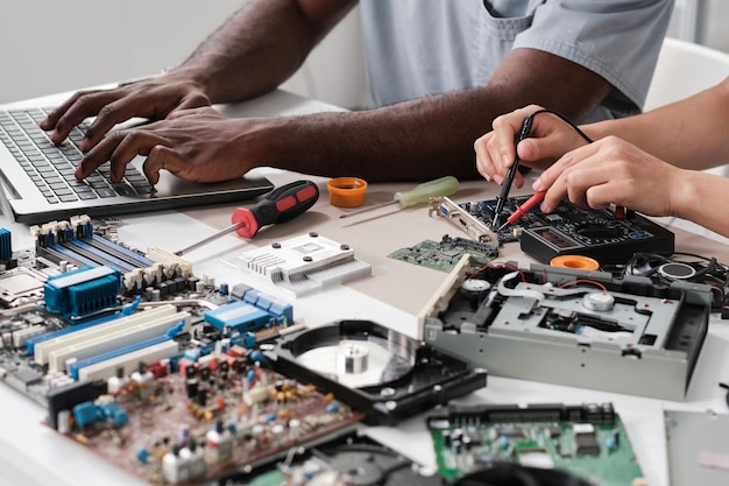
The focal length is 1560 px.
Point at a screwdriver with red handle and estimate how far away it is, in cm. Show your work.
Location: (267, 211)
Edges: (176, 254), (318, 188)
Size in pixels = sqrt((318 - 176)**2 + (254 - 188)**2) = 157 px
True size ~ 13.1 cm
Distance from the camera = focal length * true size / size in pixels = 1560 * 13.1 / 157 = 130.2 cm
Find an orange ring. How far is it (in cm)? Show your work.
Location: (575, 262)
Edges: (550, 260), (599, 265)
Size in pixels = sqrt((599 - 550)**2 + (265 - 260)**2) = 49 px
True size ~ 3.8 cm
Distance from the camera = focal length * true size / size in pixels = 1560 * 3.8 / 49 = 121.0 cm
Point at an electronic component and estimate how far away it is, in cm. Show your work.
Location: (573, 328)
Edges: (422, 311), (701, 342)
Size in pixels = sqrt((701 - 422)**2 + (342 - 311)**2) = 281 px
True size ~ 19.6 cm
Distance from the camera = focal length * true size / size in pixels = 1560 * 19.6 / 281 = 108.8 cm
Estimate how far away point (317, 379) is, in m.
1.040
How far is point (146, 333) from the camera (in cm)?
108.5
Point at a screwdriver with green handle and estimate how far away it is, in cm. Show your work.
Location: (416, 195)
Edges: (340, 217), (457, 182)
Size in pixels = sqrt((457 - 340)**2 + (217 - 182)**2) = 122 px
True size ~ 10.8 cm
Distance from the camera = focal length * true size / size in pixels = 1560 * 10.8 / 122 = 138.1 cm
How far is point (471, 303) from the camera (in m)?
1.118
